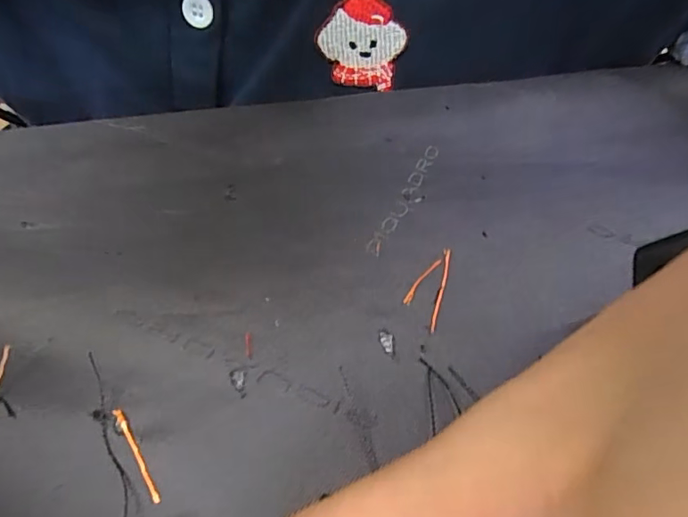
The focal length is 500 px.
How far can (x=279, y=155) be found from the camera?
0.149 metres

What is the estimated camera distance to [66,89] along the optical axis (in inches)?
7.93

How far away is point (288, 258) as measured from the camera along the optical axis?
0.411ft

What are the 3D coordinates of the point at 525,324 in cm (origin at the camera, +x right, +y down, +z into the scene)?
(4.3, 1.6, 11.9)

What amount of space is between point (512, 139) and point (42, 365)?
0.148 metres

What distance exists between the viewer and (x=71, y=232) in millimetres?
123

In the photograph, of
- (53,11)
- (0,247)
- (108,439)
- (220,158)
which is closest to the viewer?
(108,439)

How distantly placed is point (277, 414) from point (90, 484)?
0.114ft

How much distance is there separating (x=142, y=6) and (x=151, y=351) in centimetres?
15.4

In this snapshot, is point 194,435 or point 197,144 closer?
point 194,435

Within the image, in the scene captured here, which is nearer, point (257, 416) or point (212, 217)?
point (257, 416)

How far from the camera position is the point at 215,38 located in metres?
0.205

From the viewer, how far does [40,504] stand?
0.085 m

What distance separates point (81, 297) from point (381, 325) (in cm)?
6.8

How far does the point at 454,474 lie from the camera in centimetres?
4.9

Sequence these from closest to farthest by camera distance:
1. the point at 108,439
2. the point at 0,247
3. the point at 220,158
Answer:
1. the point at 108,439
2. the point at 0,247
3. the point at 220,158

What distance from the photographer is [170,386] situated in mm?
100

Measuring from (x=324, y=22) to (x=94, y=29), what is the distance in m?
0.092

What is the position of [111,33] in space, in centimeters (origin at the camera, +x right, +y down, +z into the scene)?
(-9.3, -9.0, 19.8)

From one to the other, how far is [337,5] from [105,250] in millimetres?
122

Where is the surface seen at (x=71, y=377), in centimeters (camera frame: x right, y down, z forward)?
(-5.5, 2.4, 10.0)

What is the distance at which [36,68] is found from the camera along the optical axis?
19.3cm

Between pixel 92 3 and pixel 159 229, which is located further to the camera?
pixel 92 3
